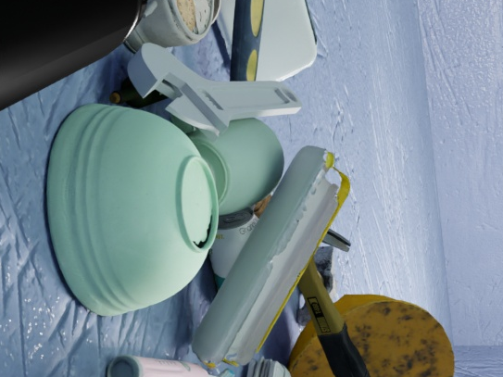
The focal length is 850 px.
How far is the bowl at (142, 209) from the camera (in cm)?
59.0
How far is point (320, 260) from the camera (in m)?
0.99
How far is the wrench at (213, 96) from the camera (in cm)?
71.4
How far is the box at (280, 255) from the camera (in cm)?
75.3
